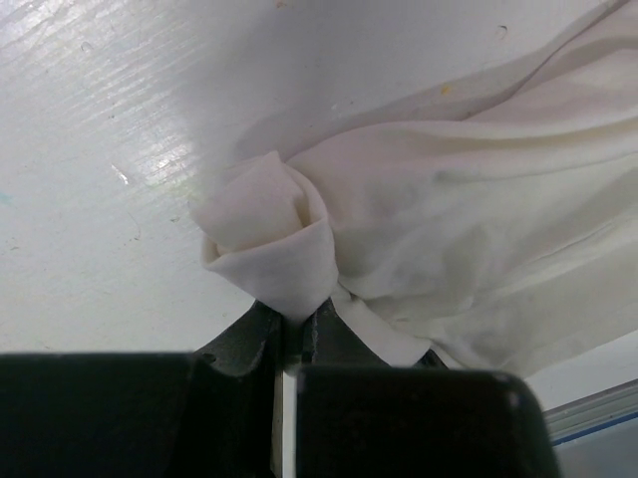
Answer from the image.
Query: When you look at this photo, can you tell me which of the two, the surface at (x=255, y=325) or the surface at (x=84, y=209), is positioned farther away from the camera that took it? Reply in plain English.
Result: Probably the surface at (x=84, y=209).
Query: Work out how far the surface at (x=67, y=291) is from the camera's viewpoint. Reply in plain English.
Result: 6.0 inches.
Query: Can you tell how far the surface at (x=467, y=183) is from the camera? Reply in plain English.
Result: I'd say 5.5 inches.
Query: how far away is the surface at (x=417, y=27) from the surface at (x=84, y=209)
Reply in plain English.
Result: Somewhere around 4.7 inches.
Query: Distance of the surface at (x=197, y=143) from the lens? Reply in plain English.
Result: Its depth is about 4.8 inches.
Query: distance from camera to the surface at (x=417, y=27)? Reply in plain English.
Result: Around 4.3 inches.
